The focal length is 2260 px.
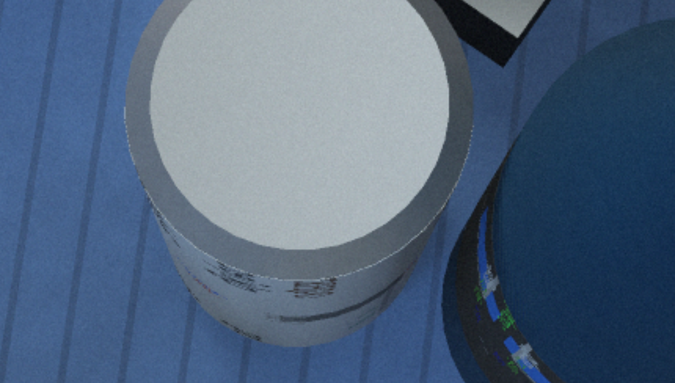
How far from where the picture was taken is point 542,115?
33.2 centimetres

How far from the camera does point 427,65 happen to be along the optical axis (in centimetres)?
34.1

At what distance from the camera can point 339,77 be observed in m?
0.34

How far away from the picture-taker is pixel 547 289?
1.069 feet

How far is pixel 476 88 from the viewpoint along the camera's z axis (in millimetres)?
477

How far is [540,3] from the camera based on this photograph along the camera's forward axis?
0.45 m

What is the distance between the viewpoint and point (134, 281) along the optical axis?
0.47 m

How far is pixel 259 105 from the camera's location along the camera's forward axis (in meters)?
0.34
